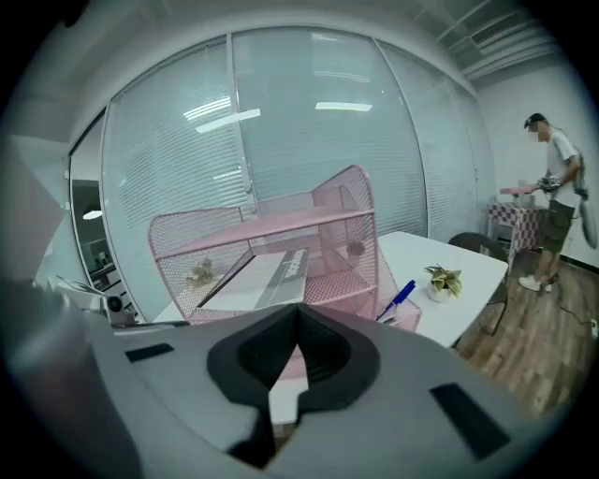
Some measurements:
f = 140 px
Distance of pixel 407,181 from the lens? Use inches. 28.1 in.
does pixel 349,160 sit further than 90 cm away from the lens No.
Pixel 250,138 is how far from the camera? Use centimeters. 57.4 cm.
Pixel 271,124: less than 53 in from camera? Yes.
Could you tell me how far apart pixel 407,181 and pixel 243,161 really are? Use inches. 36.5 in.
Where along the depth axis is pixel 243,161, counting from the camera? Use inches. 22.7 in.
